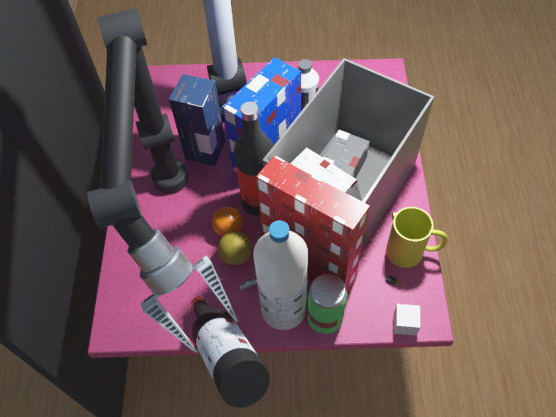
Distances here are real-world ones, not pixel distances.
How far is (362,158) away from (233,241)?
0.346 meters

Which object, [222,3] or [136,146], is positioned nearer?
[222,3]

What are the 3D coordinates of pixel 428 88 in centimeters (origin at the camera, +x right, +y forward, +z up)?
(57.9, 227.1, 46.4)

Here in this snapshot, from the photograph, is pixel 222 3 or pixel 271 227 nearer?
pixel 271 227

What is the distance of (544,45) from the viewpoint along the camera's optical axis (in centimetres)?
237.5

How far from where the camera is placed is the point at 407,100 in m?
1.180

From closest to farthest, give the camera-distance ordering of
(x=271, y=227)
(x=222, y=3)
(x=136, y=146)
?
(x=271, y=227)
(x=222, y=3)
(x=136, y=146)

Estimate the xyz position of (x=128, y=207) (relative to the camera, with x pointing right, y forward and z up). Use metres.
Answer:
(-0.216, 0.864, 0.002)

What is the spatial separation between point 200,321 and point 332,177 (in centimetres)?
35.5

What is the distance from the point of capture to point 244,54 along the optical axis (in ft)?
7.856

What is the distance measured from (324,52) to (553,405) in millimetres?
1514

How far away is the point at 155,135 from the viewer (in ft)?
3.774

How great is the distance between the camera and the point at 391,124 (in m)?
1.262

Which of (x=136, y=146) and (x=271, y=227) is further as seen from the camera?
(x=136, y=146)

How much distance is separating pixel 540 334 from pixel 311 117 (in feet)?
3.513

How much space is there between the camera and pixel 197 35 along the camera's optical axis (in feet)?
8.071

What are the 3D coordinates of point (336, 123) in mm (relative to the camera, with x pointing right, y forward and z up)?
(132, 1343, 193)

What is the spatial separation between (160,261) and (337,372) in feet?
3.154

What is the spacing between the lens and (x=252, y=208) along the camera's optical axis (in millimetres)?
1243

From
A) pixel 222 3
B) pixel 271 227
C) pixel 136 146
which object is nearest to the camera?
pixel 271 227

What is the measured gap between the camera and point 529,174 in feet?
6.712

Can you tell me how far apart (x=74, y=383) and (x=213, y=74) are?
29.30 inches

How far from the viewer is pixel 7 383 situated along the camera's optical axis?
67.87 inches
